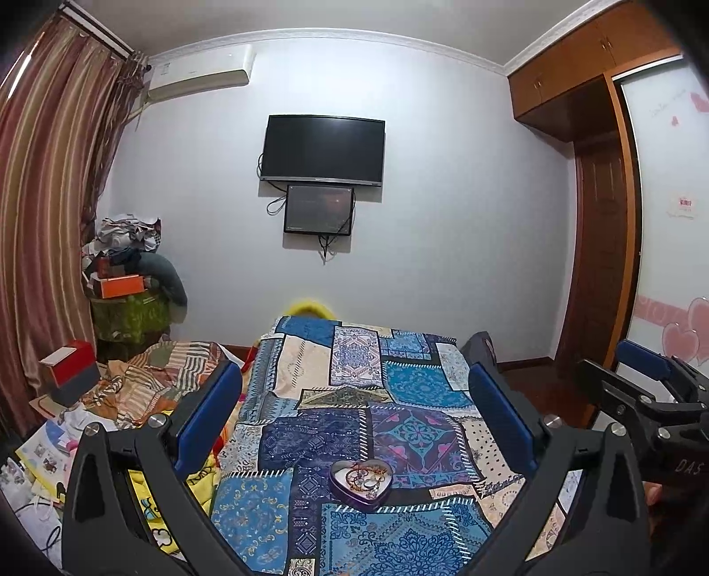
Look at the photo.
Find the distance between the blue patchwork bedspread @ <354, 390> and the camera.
Roughly 0.70 metres from the viewpoint.
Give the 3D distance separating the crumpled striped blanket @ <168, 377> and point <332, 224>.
That's roughly 1.17 metres.
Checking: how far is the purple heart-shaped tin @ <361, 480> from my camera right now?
Looks like 0.34 metres.
